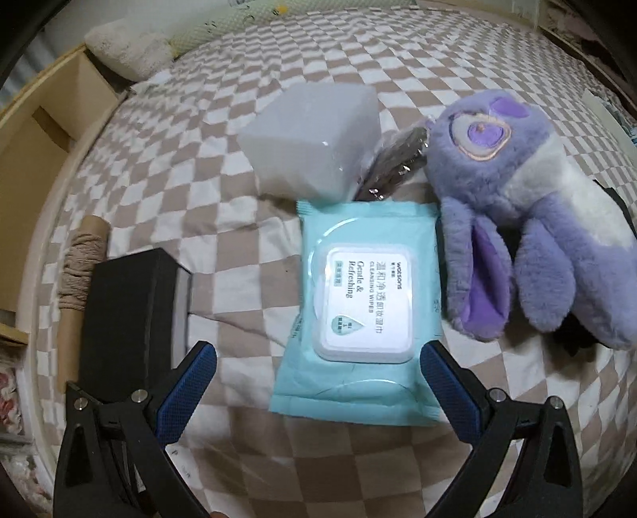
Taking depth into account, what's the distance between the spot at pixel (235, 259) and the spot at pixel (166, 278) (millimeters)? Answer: Looks like 57 mm.
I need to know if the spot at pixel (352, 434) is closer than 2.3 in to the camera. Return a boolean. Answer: false
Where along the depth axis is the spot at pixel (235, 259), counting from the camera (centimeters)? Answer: Roughly 18.6 cm from the viewpoint.
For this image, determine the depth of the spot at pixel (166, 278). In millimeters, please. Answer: Its depth is about 148 mm.
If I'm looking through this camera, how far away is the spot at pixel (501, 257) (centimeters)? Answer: Close to 11.2 cm.
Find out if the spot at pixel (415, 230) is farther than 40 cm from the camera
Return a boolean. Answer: false
